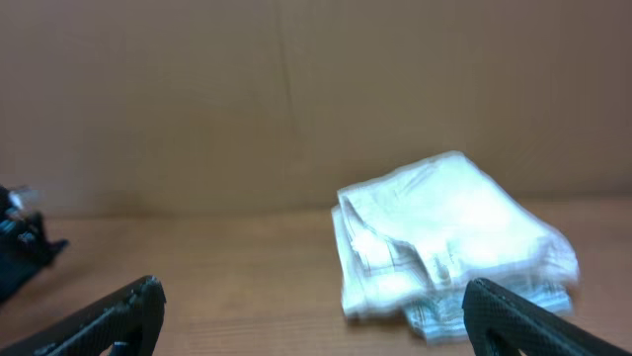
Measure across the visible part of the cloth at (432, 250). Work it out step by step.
Actual size ≈ 27.7 cm
Edges: (343, 273), (542, 222)
Size in pixels = √((542 − 343)² + (273 − 222)²) = 205 px
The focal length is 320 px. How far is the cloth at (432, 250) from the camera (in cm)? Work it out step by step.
Distance = focal length × actual size / size in pixels = 320 × 27.7 / 205 = 43.2 cm
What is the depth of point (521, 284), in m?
0.387
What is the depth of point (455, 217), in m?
0.442
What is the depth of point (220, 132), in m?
0.609
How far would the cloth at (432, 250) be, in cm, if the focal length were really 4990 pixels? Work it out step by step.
Distance = focal length × actual size / size in pixels = 4990 × 27.7 / 205 = 674.3 cm
